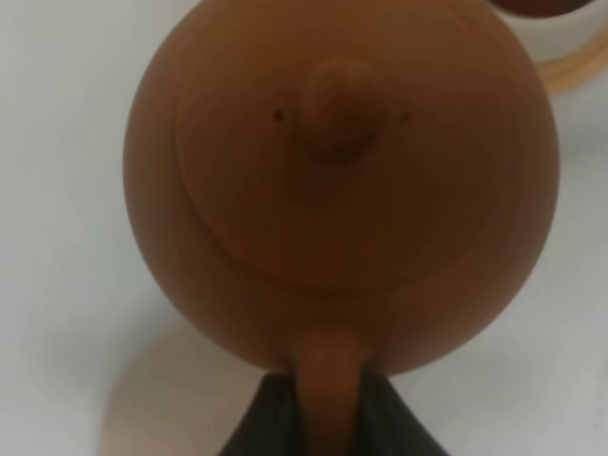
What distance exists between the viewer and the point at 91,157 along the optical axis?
0.738 feet

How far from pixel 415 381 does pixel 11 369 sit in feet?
0.45

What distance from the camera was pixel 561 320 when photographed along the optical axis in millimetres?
212

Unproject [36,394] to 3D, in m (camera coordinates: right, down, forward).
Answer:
(-0.091, 0.057, 0.225)

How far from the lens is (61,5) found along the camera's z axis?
0.739 feet

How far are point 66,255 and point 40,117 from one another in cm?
4.8

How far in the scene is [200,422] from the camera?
0.708 ft

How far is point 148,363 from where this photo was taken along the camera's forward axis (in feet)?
0.72

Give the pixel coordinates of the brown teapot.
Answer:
(337, 175)

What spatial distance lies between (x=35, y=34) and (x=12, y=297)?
0.298 ft

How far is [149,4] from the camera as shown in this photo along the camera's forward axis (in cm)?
22.5

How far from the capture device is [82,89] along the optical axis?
0.739 feet

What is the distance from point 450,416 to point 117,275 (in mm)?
122

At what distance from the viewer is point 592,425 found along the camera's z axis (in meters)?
0.21

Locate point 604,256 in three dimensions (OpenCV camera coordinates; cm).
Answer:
(9.5, 0.9, 20.9)
